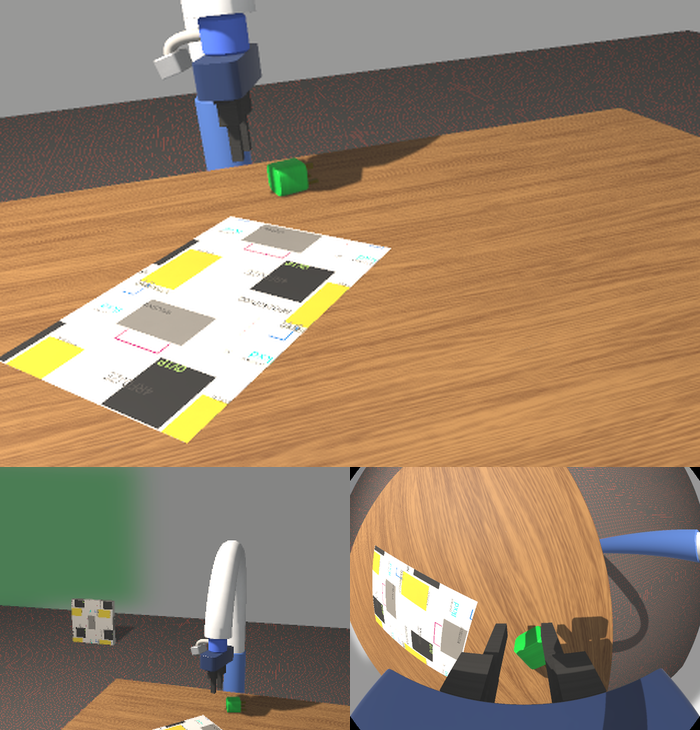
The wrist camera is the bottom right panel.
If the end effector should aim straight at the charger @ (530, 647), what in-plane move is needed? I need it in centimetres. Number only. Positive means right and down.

[+0.7, +3.5]

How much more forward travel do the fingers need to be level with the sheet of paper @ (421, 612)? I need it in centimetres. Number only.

5.6

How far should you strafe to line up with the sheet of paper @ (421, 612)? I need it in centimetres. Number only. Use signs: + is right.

-17.6

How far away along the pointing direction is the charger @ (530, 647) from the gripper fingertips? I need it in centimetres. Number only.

1.7

